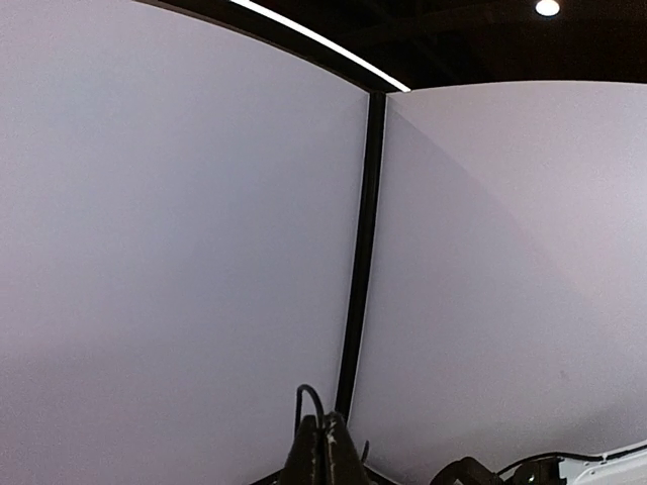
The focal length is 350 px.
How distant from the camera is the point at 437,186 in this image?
69.7cm

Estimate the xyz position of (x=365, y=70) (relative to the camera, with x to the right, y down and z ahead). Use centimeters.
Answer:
(46.3, -159.4, 289.3)

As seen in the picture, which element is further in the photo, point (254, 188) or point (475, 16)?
point (475, 16)

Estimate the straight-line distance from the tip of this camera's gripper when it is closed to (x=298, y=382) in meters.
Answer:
0.714

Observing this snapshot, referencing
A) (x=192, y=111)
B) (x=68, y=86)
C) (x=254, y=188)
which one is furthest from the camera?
(x=254, y=188)

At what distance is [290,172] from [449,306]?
424mm

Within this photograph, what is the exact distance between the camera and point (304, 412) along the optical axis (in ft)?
2.539

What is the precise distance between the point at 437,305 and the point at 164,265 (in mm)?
541

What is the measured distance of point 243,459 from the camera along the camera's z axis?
661mm

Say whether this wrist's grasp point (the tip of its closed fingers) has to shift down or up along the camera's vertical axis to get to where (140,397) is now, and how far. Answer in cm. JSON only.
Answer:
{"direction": "down", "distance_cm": 20.1}

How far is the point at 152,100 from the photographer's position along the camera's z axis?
443 mm

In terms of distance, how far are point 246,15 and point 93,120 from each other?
2.435 metres

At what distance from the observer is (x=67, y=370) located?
39.9cm

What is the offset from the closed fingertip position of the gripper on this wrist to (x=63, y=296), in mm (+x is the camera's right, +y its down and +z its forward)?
(-353, 19, 299)

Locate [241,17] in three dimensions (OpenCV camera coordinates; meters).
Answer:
(-0.567, -1.736, 2.234)

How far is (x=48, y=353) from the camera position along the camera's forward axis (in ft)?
1.234

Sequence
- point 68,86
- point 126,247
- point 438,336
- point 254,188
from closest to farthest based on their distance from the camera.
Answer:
point 68,86
point 126,247
point 254,188
point 438,336

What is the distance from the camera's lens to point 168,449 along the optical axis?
20.81 inches

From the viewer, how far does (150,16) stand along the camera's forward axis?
40.4 centimetres

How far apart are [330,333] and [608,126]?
0.739 meters

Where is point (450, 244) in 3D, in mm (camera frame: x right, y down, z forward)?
(279, 0, 680)

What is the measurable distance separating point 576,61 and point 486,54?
0.825 meters

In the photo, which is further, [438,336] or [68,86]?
[438,336]

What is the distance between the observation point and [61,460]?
381mm

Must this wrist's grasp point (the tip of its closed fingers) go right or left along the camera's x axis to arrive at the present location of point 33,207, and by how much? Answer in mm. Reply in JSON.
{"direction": "left", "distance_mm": 371}

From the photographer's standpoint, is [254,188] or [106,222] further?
[254,188]

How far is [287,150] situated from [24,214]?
464 mm
